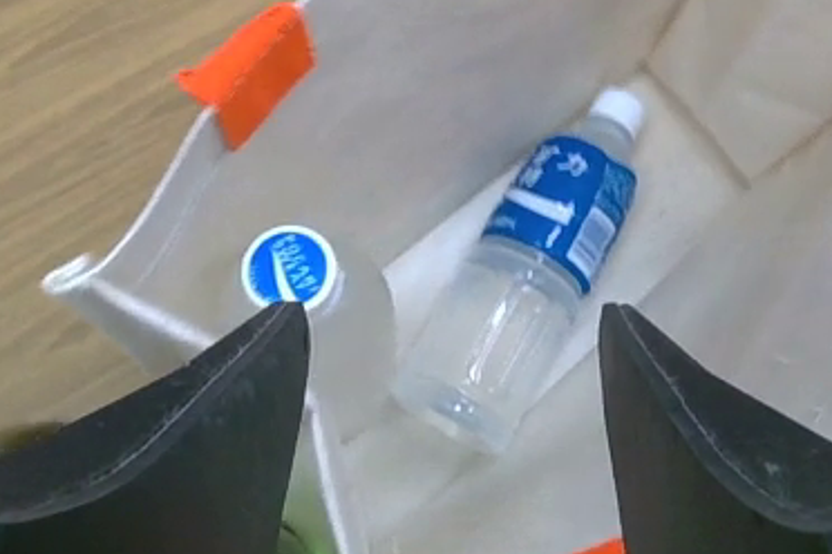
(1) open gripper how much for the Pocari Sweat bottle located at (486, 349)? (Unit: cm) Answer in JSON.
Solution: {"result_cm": 6.2}
